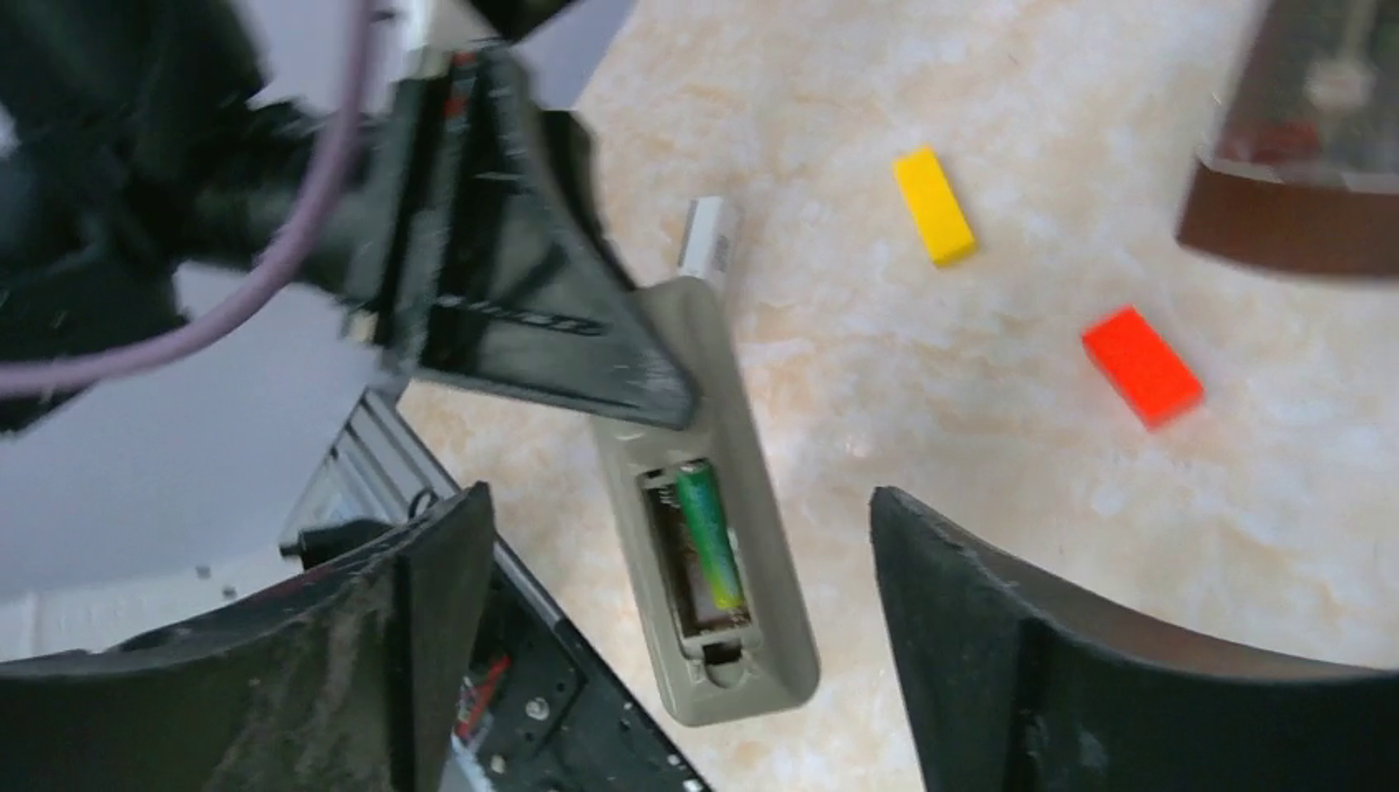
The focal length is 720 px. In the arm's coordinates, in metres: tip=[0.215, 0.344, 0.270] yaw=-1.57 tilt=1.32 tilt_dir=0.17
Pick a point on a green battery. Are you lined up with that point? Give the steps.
Green battery: at (697, 482)
Where the gripper would land if lowered straight down: (974, 617)
Gap right in the picture ≈ -0.026 m
Gap up in the picture ≈ 0.020 m
Picture right, in the arm's axes = (cos(yaw), sin(yaw)) = (cos(-1.57), sin(-1.57)) = (0.001, -1.000)
Picture up, in the arm's axes = (-sin(yaw), cos(yaw)) = (1.000, 0.001)
Move = gap right * picture right + gap up * picture up = -0.026 * (0.001, -1.000) + 0.020 * (1.000, 0.001) = (0.020, 0.026) m
New position = tip + move = (0.215, 0.344) + (0.020, 0.026) = (0.235, 0.370) m
Length of the move = sqrt(0.020^2 + 0.026^2) = 0.033 m
Lined up (within 0.02 m)? 0.033 >= 0.02, so no
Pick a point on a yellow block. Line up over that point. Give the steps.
Yellow block: at (944, 230)
Where the gripper would land if lowered straight down: (974, 617)
Gap right in the picture ≈ 0.019 m, after correcting for the viewing angle (in raw pixels, the point is left of the landing spot)
Gap up in the picture ≈ 0.207 m
Picture right, in the arm's axes = (cos(yaw), sin(yaw)) = (cos(-1.57), sin(-1.57)) = (0.001, -1.000)
Picture up, in the arm's axes = (-sin(yaw), cos(yaw)) = (1.000, 0.001)
Move = gap right * picture right + gap up * picture up = 0.019 * (0.001, -1.000) + 0.207 * (1.000, 0.001) = (0.207, -0.019) m
New position = tip + move = (0.215, 0.344) + (0.207, -0.019) = (0.422, 0.325) m
Length of the move = sqrt(0.207^2 + (-0.019)^2) = 0.208 m
Lined up before the move (within 0.02 m)? 0.208 >= 0.02, so no
